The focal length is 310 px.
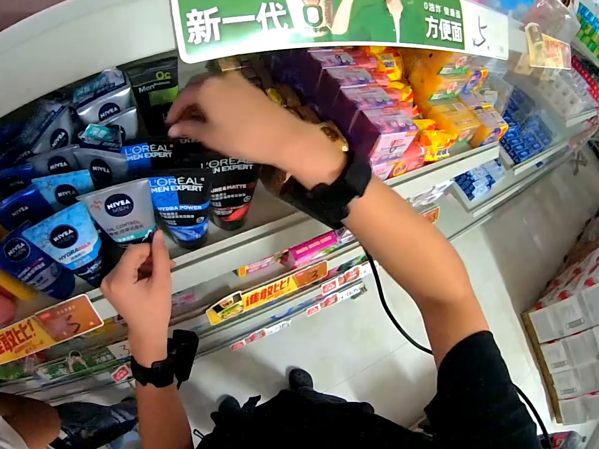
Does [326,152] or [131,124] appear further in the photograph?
[131,124]

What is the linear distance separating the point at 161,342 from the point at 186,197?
0.545 feet

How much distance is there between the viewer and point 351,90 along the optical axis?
1.219 ft

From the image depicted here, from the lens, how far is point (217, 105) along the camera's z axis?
0.726 ft

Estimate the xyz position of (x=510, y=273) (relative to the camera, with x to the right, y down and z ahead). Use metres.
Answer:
(1.486, 0.336, 1.745)

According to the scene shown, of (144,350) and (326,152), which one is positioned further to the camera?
(144,350)

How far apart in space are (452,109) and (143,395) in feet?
2.342

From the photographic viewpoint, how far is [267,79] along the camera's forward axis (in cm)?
48.8

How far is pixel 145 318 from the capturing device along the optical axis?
10.85 inches

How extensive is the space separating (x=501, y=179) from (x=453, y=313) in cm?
182.9

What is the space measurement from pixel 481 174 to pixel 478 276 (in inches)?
24.09

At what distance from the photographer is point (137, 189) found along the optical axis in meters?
0.260

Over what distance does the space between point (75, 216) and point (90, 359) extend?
49.2 cm

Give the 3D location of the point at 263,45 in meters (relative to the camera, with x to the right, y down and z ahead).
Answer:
(-0.016, -0.084, 0.124)

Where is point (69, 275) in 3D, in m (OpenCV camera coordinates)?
(-0.283, 0.063, 0.292)

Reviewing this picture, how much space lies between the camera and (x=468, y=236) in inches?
78.25

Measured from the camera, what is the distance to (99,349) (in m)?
0.521

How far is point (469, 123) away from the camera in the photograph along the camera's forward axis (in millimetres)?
531

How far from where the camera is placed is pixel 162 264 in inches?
11.59

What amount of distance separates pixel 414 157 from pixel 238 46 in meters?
0.413
